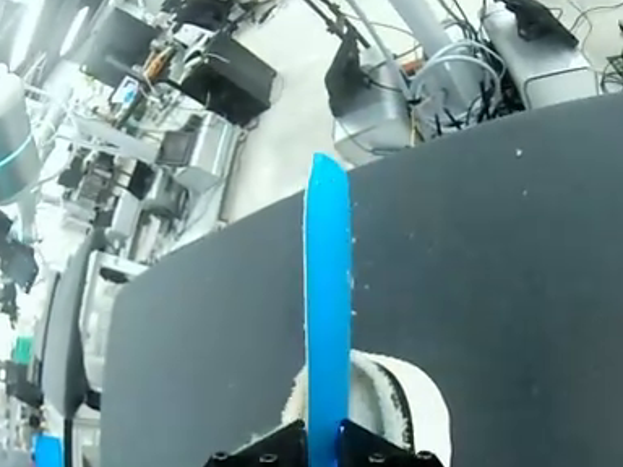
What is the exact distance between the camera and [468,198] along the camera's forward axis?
0.192m

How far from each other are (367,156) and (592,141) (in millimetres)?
893

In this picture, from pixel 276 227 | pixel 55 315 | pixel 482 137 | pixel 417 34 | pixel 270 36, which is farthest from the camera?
pixel 270 36

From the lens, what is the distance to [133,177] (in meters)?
2.126

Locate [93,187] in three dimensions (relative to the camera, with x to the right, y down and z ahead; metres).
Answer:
(-2.377, -0.626, 3.217)

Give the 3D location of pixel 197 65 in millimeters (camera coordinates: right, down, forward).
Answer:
(-648, -1000, 1744)

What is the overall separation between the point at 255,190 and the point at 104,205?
2510 mm

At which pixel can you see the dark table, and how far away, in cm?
(604,310), 11.7 cm

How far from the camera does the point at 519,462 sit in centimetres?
11.3

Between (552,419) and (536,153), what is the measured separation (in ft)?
0.488

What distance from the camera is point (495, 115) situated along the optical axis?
34.04 inches

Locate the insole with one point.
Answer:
(325, 294)

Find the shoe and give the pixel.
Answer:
(406,399)

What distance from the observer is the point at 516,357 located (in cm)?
13.8

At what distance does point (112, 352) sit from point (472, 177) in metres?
0.604

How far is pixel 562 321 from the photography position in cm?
13.0

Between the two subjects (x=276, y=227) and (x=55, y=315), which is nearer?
(x=276, y=227)

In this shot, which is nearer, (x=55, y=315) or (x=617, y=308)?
(x=617, y=308)

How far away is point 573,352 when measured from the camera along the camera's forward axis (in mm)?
120

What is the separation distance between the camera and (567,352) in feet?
0.401
